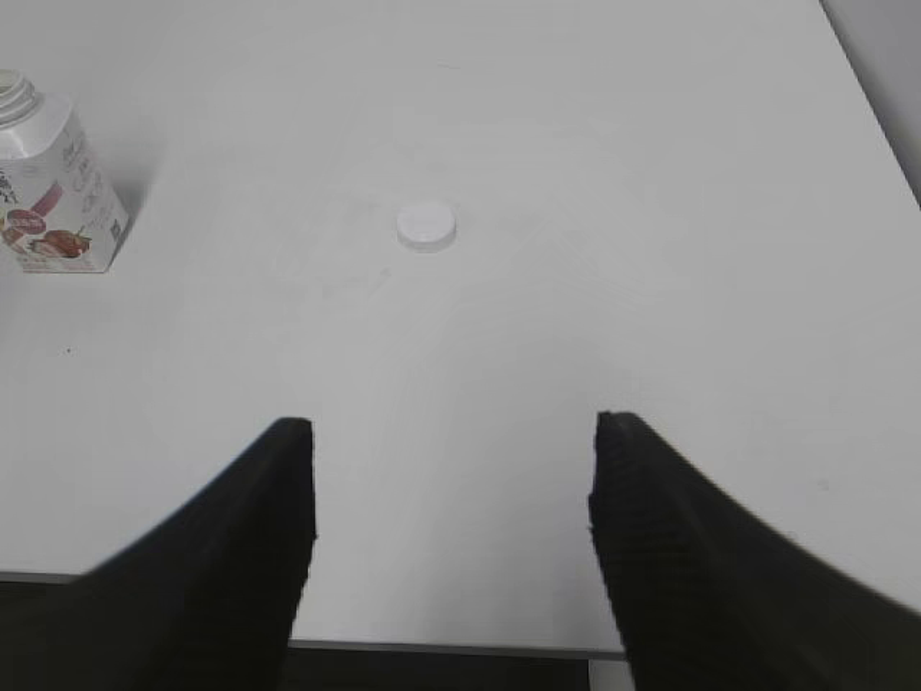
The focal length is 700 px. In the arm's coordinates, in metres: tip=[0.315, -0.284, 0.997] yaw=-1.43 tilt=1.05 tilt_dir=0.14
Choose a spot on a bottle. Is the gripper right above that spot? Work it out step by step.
Bottle: pixel (62, 212)
Spot straight below the gripper: (448, 690)
Offset right in the image ≈ -0.220 m
Offset up in the image ≈ 0.242 m
Image right, in the arm's axes = (cos(yaw), sin(yaw)) = (cos(-1.43), sin(-1.43)) = (0.140, -0.990)
Image up, in the arm's axes = (-sin(yaw), cos(yaw)) = (0.990, 0.140)
Move = offset right · image right + offset up · image up = -0.220 · (0.140, -0.990) + 0.242 · (0.990, 0.140) = (0.209, 0.252) m
New position = tip + move = (0.315, -0.284) + (0.209, 0.252) = (0.524, -0.032) m
Length of the move = √(0.209² + 0.252²) = 0.327 m
Lined up (within 0.02 m)? 0.327 ≥ 0.02, so no
